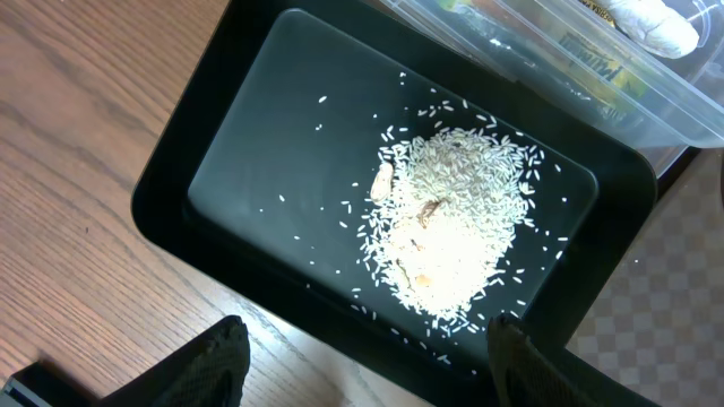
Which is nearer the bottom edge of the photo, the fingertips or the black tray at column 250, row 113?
the fingertips
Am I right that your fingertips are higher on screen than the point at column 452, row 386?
yes
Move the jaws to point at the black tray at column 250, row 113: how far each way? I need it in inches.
left 3.1, then up 0.7
